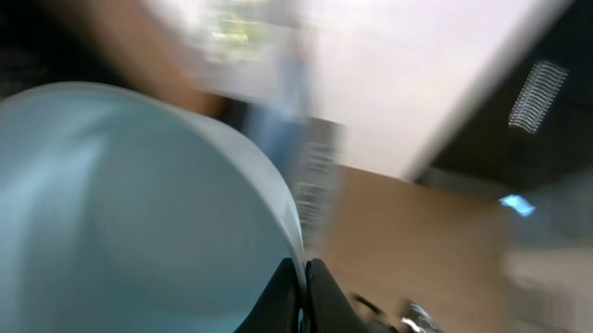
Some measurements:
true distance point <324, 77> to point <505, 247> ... 100 centimetres
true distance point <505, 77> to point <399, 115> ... 25 centimetres
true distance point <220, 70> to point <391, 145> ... 79 centimetres
